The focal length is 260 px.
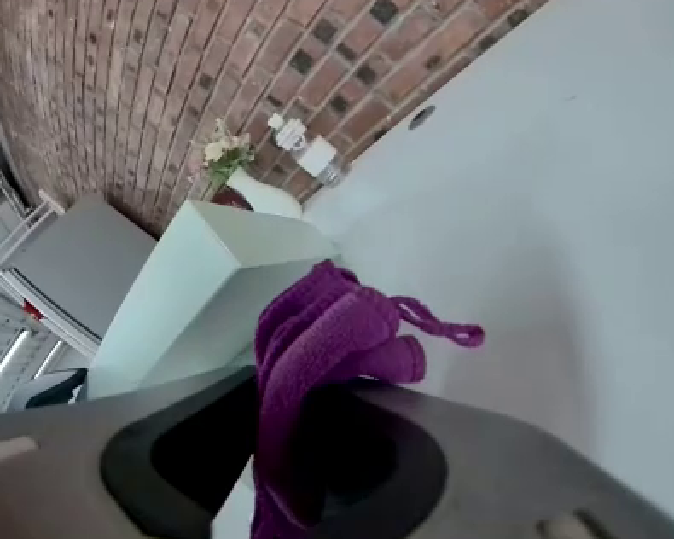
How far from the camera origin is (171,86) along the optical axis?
1.591 ft

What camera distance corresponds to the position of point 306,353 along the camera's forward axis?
90mm

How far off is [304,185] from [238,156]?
0.692 feet

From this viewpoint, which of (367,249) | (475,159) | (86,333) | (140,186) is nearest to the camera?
(475,159)

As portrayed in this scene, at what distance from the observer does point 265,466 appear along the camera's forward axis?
0.09m

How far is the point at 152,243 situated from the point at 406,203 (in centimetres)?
113.9

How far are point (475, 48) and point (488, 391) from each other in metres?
0.54

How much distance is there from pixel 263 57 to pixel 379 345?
23.62 inches

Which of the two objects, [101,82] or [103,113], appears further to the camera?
[103,113]

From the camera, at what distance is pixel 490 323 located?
15.7cm

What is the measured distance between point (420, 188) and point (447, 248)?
11.4 cm

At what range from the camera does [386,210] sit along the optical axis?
13.40 inches

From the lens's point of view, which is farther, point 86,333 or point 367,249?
point 86,333

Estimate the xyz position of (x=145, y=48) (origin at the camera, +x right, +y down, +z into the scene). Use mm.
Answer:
(-461, -566, 396)

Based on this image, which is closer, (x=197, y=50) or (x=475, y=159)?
(x=475, y=159)

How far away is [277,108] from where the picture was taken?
1.702 feet

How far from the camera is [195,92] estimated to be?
500mm

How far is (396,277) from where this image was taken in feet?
0.82

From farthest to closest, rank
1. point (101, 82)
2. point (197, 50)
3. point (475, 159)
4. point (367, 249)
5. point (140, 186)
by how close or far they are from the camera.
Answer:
point (140, 186)
point (101, 82)
point (197, 50)
point (367, 249)
point (475, 159)

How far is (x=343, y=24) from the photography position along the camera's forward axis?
0.36 meters

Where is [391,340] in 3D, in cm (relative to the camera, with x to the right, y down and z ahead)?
(2.2, 2.8, 10.2)

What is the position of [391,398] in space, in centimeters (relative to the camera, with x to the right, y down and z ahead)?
(1.9, 4.2, 8.3)

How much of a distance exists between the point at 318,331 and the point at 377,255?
0.21m
